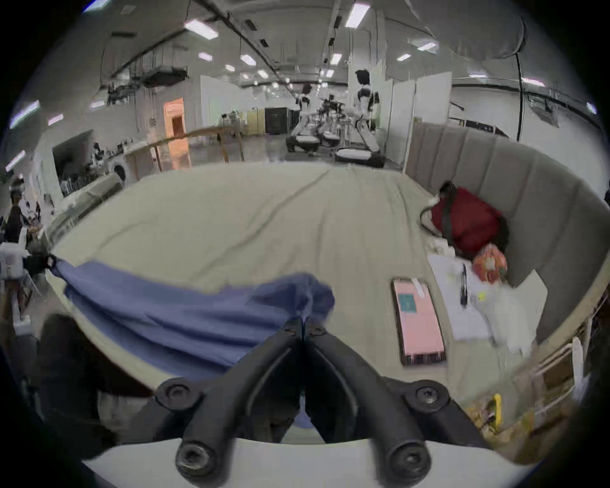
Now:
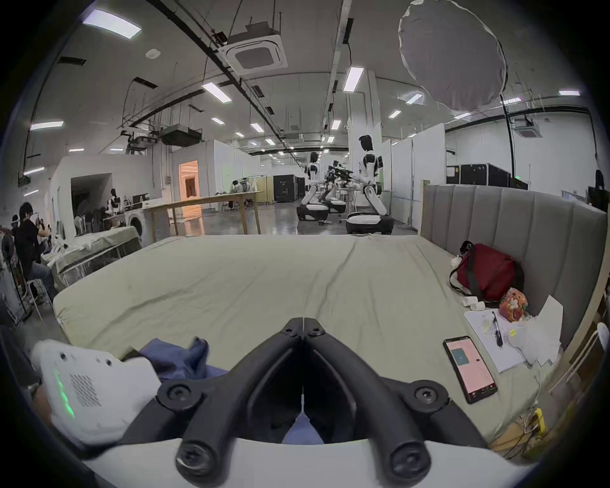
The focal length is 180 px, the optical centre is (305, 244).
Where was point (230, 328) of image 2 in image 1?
[177, 248]
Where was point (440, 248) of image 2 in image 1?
[421, 187]
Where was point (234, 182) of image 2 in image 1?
[223, 116]
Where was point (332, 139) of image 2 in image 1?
[332, 73]
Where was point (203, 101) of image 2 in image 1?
[187, 39]
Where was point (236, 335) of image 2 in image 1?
[179, 254]
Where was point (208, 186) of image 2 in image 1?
[195, 122]
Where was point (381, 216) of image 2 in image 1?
[372, 153]
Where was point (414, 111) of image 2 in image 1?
[425, 57]
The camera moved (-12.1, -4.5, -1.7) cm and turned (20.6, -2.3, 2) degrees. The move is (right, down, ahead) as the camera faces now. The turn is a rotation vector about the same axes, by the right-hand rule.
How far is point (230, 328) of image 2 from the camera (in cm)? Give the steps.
Match in image 1: (177, 248)
Lens distortion: too large to triangulate
Estimated depth ≈ 36.7 cm
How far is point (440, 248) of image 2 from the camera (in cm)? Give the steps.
Match in image 1: (421, 187)
Lens distortion: too large to triangulate
Estimated depth ≈ 79.6 cm
